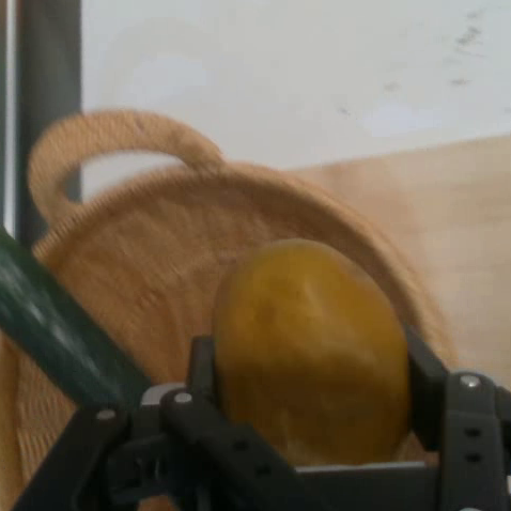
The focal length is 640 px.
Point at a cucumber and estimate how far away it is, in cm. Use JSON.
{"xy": [19, 294], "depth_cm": 33.4}
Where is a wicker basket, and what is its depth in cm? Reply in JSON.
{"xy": [143, 253], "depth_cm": 40.3}
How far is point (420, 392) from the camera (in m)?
0.154
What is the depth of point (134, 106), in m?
0.452
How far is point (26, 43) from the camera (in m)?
0.595
